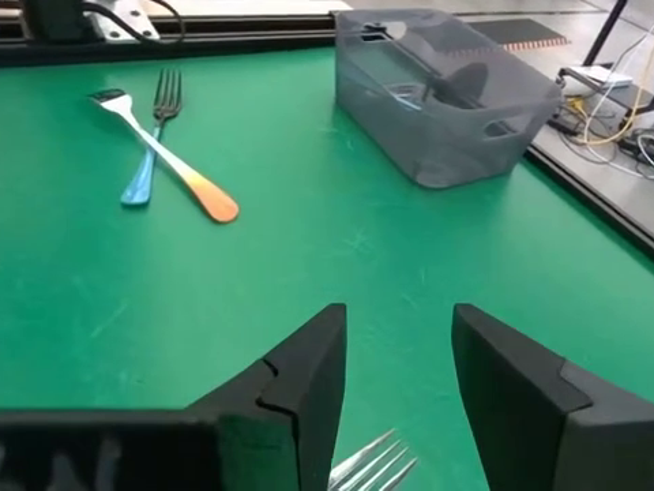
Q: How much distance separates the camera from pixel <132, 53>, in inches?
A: 18.4 inches
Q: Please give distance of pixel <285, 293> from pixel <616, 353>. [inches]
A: 8.9 inches
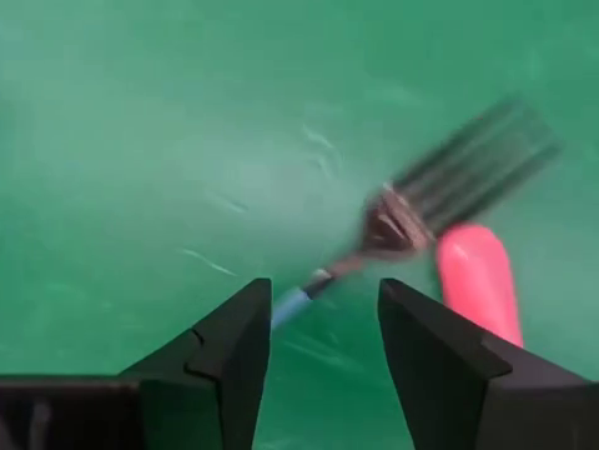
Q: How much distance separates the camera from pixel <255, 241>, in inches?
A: 4.9 inches
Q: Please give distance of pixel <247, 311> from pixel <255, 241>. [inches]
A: 1.8 inches
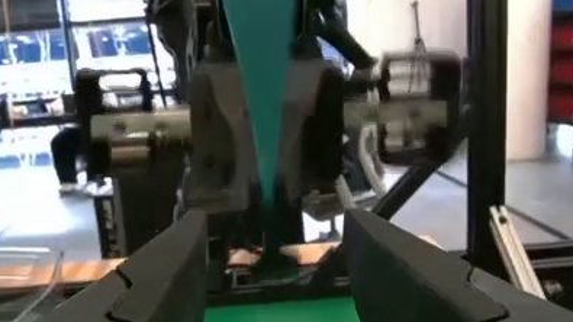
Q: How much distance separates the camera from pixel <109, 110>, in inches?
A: 9.1 inches
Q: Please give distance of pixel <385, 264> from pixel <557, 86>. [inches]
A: 206.6 inches
